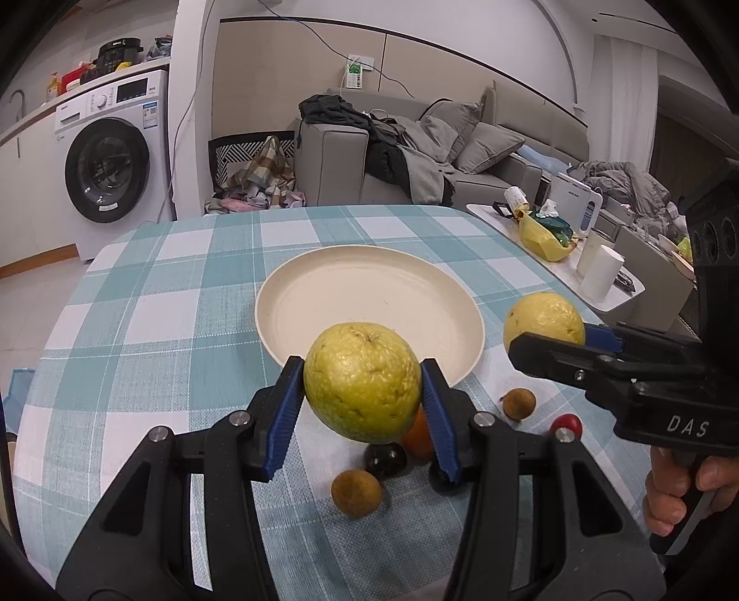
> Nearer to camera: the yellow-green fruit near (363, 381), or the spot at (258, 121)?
yellow-green fruit near (363, 381)
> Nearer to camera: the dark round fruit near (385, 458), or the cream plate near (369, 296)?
dark round fruit
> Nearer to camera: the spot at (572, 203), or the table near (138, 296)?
table near (138, 296)
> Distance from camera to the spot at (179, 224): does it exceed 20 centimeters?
Yes
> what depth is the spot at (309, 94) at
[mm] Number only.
1536
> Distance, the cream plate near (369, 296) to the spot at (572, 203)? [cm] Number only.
98
